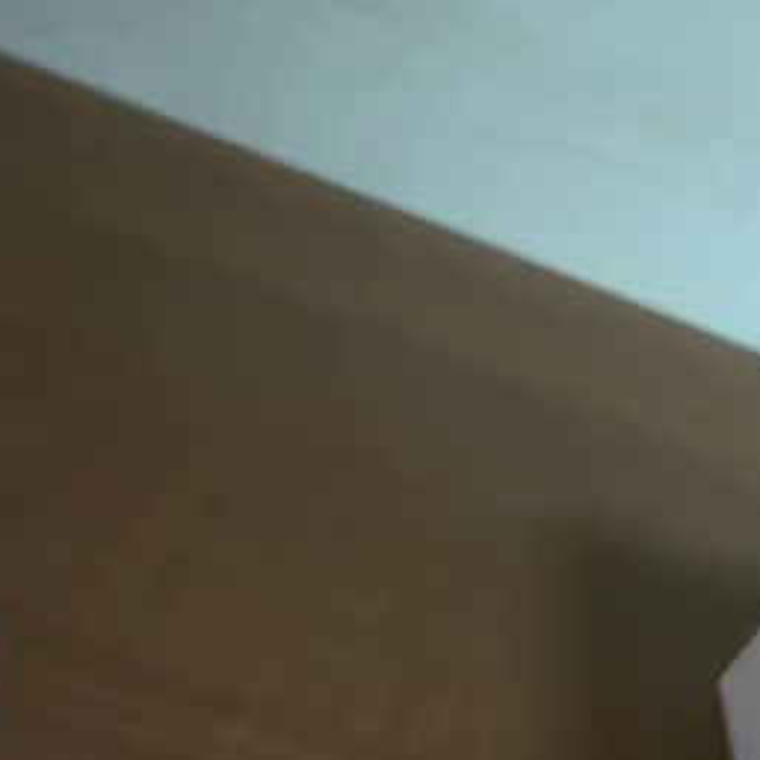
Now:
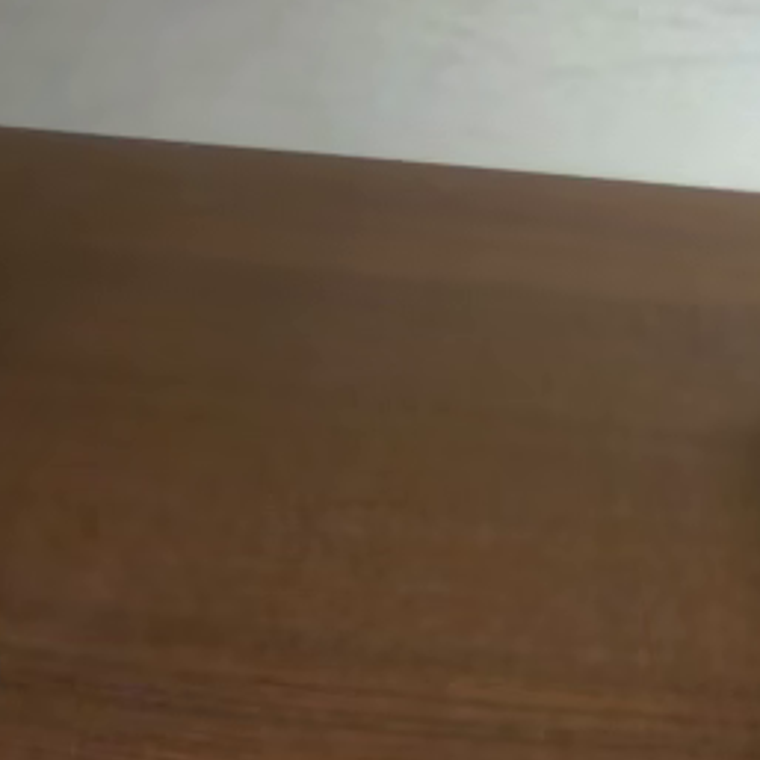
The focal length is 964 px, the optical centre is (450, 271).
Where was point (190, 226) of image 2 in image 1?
[60, 172]
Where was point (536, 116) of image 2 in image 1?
[437, 164]
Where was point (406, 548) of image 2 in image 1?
[205, 571]
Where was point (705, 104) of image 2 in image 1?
[596, 201]
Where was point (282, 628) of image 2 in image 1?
[55, 628]
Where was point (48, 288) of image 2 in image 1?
out of view
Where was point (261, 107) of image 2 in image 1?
[167, 72]
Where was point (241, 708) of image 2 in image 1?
out of view
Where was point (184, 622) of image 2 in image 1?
out of view
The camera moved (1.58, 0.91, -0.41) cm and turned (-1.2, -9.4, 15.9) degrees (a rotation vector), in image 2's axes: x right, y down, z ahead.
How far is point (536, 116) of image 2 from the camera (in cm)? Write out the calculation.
Same point in image 1: (437, 164)
Lens distortion: small
Corrected for the turn = (437, 164) rotated by (1.2, 9.4, -15.9) degrees = (562, 128)
Shift in x = 562 - 536 = 26 px
Pixels from centre = 562 - 450 = 112 px
Depth = (focal length * move right - pixels from centre * move ahead) / shift = (964 * 1.58 - 112 * (-0.41)) / 26 = (1523.12 - (-45.92)) / 26 = 1569.04 / 26 = 60.3 cm
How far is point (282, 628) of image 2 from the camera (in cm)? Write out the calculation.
Same point in image 1: (55, 628)
Lens distortion: small
Corrected for the turn = (55, 628) rotated by (1.2, 9.4, -15.9) degrees = (332, 659)
Shift in x = 332 - 282 = 50 px
Pixels from centre = 332 - 450 = -118 px
Depth = (focal length * move right - pixels from centre * move ahead) / shift = (964 * 1.58 - (-118) * (-0.41)) / 50 = (1523.12 - 48.38) / 50 = 1474.74 / 50 = 29.5 cm
